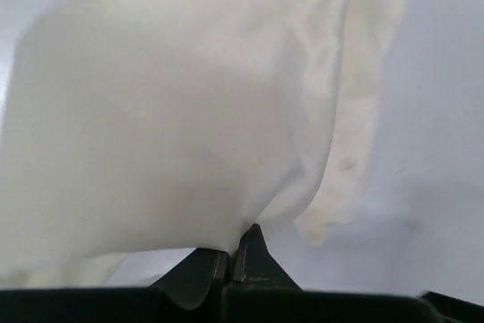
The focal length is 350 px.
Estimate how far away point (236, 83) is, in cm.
31.0
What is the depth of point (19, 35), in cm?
23.5
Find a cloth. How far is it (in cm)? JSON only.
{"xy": [175, 97], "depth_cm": 29.8}
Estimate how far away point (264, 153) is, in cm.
33.8
